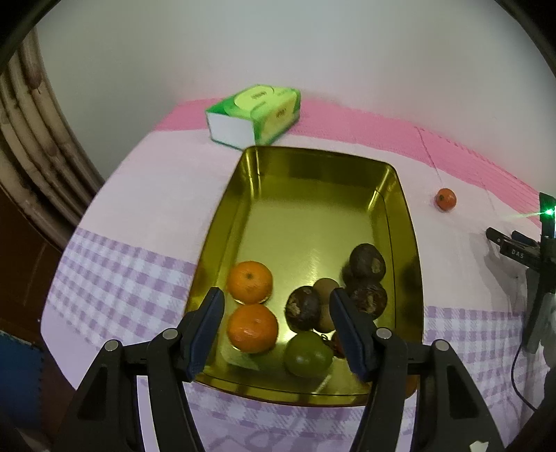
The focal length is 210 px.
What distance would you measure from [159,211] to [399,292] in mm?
289

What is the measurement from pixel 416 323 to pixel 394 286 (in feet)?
0.199

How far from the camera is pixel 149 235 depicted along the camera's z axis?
0.226m

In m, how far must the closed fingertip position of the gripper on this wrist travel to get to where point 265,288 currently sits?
0.041

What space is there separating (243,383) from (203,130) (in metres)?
0.388

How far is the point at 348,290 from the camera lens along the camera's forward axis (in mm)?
166

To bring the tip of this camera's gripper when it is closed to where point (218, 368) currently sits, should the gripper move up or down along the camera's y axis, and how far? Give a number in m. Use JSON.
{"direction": "down", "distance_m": 0.078}

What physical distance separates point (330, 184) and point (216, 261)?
16.7 centimetres

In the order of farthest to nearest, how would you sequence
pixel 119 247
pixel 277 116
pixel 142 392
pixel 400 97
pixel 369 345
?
1. pixel 400 97
2. pixel 277 116
3. pixel 119 247
4. pixel 142 392
5. pixel 369 345

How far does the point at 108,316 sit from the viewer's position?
17.2 cm

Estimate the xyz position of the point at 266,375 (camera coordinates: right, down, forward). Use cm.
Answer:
(-0.9, 11.6, 15.1)

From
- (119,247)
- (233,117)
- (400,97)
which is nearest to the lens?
(119,247)

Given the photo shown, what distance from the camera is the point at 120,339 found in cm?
16.1

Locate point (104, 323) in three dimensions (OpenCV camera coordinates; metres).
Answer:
(-0.194, 0.099, 0.168)

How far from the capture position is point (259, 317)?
14.9 centimetres

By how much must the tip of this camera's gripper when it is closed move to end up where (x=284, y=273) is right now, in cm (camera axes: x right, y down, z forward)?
(0.7, 0.1, 7.0)

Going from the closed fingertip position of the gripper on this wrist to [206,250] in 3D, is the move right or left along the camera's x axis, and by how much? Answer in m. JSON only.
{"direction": "left", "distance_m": 0.056}

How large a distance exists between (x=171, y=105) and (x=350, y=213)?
1.794 ft

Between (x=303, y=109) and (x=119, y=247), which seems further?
(x=303, y=109)

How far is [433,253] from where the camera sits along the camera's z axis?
0.207 metres

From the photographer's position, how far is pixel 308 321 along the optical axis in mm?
150

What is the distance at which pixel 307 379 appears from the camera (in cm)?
14.8

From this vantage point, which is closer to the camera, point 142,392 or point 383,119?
point 142,392

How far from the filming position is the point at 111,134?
55.8 cm

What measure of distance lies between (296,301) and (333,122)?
1.106 feet

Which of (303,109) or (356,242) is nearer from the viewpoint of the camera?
(356,242)

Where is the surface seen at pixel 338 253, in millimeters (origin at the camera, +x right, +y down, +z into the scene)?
(62, 18, 210)
